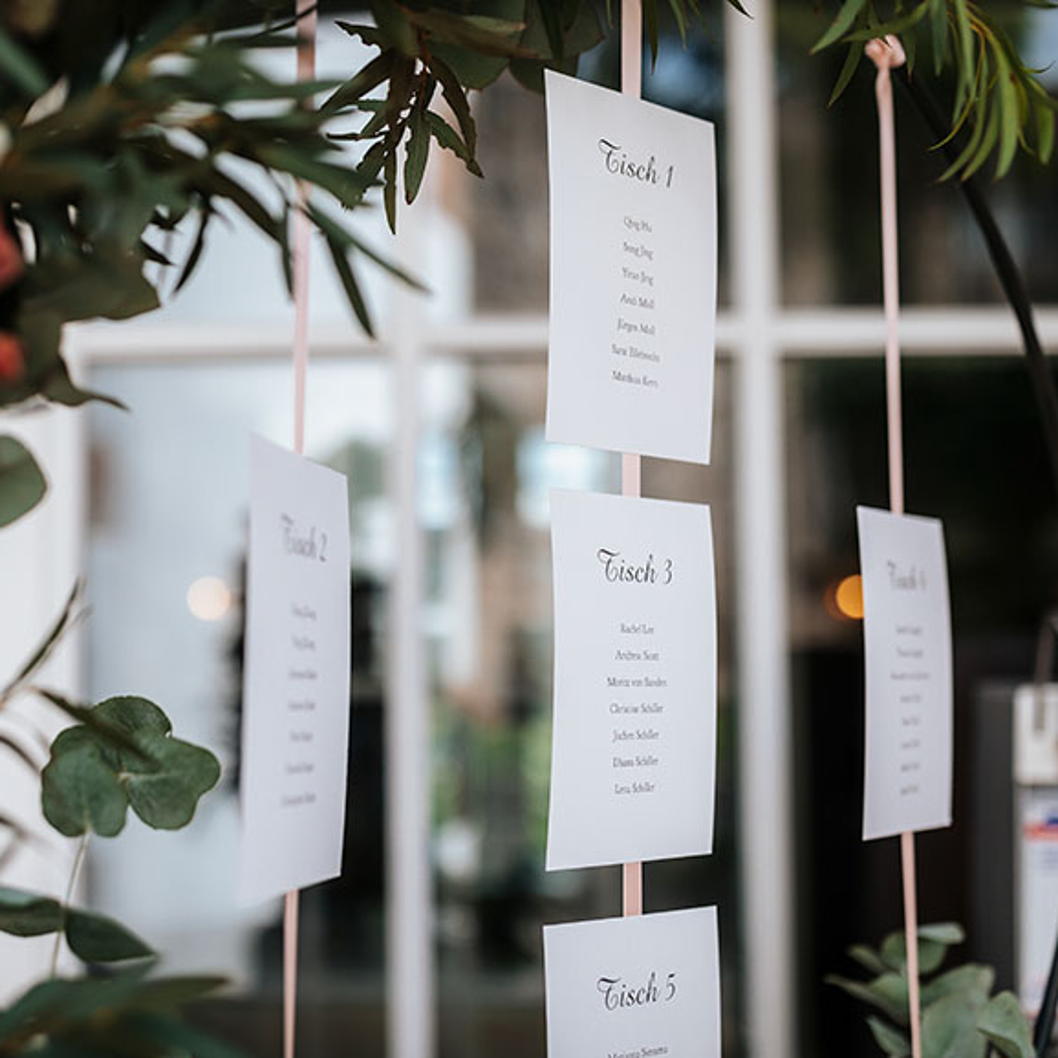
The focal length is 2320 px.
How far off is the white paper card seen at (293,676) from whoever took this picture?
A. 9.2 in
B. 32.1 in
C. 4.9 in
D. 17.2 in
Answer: B
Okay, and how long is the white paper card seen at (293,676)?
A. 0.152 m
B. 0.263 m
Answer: A
